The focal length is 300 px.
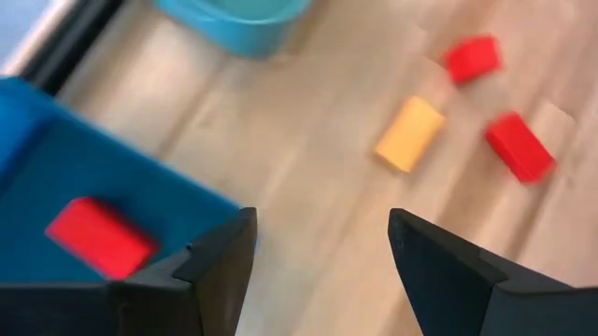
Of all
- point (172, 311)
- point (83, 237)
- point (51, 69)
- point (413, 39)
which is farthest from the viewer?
point (413, 39)

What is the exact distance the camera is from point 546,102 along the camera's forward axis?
284 mm

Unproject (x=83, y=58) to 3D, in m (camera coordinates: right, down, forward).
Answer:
(-0.171, -0.089, 0.235)

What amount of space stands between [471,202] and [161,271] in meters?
0.271

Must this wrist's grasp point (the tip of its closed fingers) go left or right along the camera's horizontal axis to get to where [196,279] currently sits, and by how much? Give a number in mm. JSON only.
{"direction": "left", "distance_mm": 31}

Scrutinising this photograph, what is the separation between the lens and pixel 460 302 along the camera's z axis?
0.225ft

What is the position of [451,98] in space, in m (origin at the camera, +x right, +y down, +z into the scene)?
(0.136, -0.066, 0.272)

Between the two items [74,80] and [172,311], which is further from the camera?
[74,80]

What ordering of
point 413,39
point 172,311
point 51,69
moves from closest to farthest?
point 172,311
point 51,69
point 413,39

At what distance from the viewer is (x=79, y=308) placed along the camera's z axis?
3.5cm

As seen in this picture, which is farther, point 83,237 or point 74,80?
point 74,80

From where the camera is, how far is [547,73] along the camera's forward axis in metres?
0.287

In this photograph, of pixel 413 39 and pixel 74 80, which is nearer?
pixel 74 80

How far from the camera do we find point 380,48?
267 millimetres

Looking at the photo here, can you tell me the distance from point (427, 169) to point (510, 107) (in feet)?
0.337

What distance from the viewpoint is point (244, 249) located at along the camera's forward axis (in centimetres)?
8.8

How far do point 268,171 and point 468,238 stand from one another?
184 millimetres

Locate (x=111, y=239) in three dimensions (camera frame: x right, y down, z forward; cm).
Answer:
(-12.6, 4.5, 19.9)

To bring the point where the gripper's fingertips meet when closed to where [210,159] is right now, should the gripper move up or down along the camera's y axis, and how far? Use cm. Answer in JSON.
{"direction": "up", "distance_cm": 2.8}

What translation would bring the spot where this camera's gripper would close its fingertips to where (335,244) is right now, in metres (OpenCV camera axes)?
(0.018, 0.041, 0.138)

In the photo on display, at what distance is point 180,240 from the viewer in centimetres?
23.4

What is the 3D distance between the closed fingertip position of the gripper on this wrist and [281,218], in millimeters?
138

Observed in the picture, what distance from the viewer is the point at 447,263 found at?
7.3cm

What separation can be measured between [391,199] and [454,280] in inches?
7.51

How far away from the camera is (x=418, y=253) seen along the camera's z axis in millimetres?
86

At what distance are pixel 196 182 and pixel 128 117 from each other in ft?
0.248

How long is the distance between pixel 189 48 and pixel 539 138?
325mm
